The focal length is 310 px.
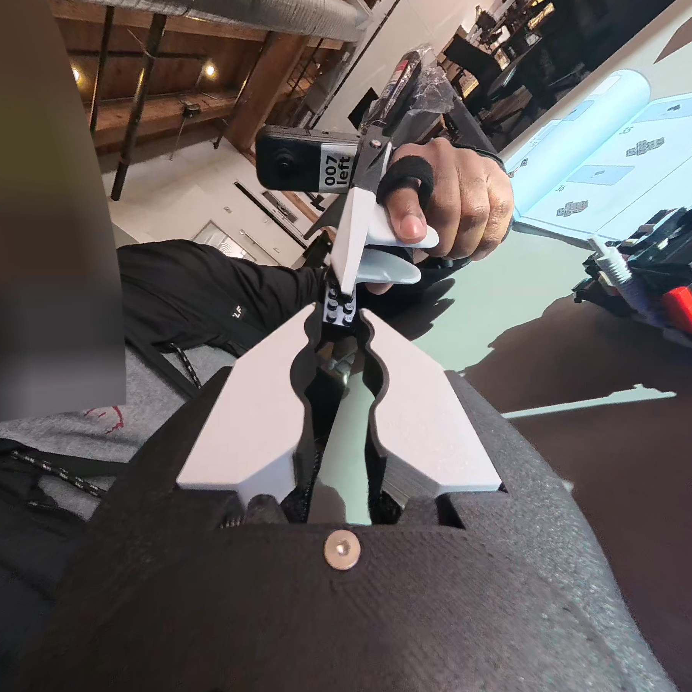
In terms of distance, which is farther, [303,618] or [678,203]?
[678,203]

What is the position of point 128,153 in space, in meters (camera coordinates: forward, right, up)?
(3.127, -2.263, 2.004)

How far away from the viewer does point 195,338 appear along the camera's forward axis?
33.6cm

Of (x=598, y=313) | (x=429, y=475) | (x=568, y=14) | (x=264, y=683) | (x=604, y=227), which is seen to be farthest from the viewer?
(x=568, y=14)

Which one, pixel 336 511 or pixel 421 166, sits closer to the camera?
pixel 421 166

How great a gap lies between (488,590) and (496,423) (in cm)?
4.1

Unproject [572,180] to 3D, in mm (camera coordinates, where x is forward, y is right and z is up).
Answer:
(268, 199, 146)

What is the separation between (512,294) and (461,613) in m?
0.238

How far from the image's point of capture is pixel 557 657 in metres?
0.042

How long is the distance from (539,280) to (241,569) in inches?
9.92

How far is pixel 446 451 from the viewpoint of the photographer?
0.072 metres

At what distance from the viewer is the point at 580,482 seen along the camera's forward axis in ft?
0.431

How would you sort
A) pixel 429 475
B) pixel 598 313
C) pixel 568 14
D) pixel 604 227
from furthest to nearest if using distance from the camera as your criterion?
pixel 568 14 > pixel 604 227 > pixel 598 313 > pixel 429 475

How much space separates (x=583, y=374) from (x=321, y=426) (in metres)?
0.255

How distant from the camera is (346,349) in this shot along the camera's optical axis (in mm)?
417

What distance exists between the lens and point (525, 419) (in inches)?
6.61

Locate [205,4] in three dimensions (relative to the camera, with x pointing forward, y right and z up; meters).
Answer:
(2.185, -1.031, 2.508)

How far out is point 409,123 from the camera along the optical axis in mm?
1456

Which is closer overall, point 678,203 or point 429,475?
point 429,475

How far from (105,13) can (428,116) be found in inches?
103.85

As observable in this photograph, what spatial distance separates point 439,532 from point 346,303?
11.4 centimetres

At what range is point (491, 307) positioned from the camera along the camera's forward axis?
250 millimetres

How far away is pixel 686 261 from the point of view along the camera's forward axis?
0.100 metres
